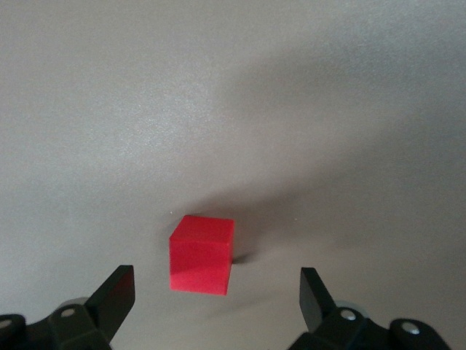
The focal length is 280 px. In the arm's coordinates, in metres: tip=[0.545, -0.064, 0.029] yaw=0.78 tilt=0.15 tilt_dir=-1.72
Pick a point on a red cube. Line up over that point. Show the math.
Red cube: at (201, 240)
Where the gripper would land: (219, 277)
Error right in the image ~ -0.011 m
Error up in the image ~ 0.023 m
Image right, in the arm's axes = (cos(yaw), sin(yaw)) = (cos(0.78), sin(0.78)) = (0.711, 0.703)
Image up, in the arm's axes = (-sin(yaw), cos(yaw)) = (-0.703, 0.711)
Move = error right * image right + error up * image up = -0.011 * (0.711, 0.703) + 0.023 * (-0.703, 0.711) = (-0.024, 0.009) m
Target = tip + move = (0.545, -0.064) + (-0.024, 0.009) = (0.521, -0.055) m
Distance to move = sqrt((-0.024)**2 + 0.009**2) = 0.026 m
Lined up to begin with (within 0.02 m)? 0.026 >= 0.02, so no
